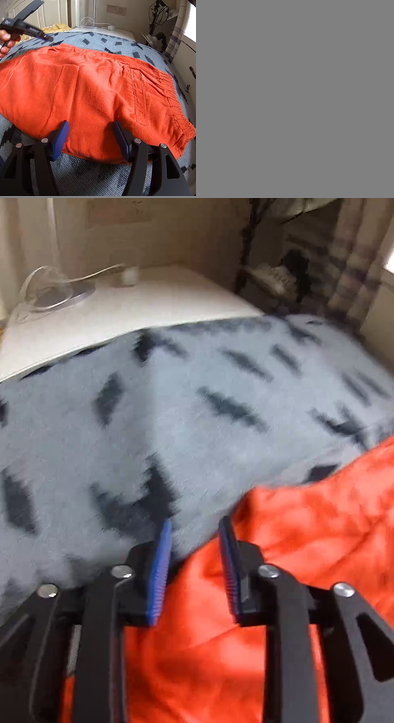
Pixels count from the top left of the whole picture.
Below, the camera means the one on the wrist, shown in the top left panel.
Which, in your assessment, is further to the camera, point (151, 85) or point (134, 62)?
point (134, 62)

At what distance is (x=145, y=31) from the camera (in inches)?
24.56

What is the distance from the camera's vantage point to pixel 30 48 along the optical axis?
11.33 inches

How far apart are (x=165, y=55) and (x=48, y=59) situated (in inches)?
22.95

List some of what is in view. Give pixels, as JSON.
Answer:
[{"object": "coiled white cable", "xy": [90, 22]}, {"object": "beige socket plate", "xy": [115, 10]}]

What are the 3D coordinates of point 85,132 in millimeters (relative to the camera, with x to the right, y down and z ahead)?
(-16, 43, 110)

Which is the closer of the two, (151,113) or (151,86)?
(151,113)

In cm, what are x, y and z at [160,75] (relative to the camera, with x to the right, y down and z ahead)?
(14.7, -5.4, 17.9)

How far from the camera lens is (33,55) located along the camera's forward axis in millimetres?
203

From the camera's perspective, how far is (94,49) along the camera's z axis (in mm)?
273

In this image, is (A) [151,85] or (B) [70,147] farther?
(A) [151,85]

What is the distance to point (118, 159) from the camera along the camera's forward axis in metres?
0.090

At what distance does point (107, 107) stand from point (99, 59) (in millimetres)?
124

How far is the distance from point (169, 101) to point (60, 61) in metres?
0.248

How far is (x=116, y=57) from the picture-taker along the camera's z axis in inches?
8.80

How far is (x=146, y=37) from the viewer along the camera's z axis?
0.458 metres

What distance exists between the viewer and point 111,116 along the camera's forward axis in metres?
0.122

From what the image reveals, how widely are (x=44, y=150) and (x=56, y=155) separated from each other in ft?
0.045
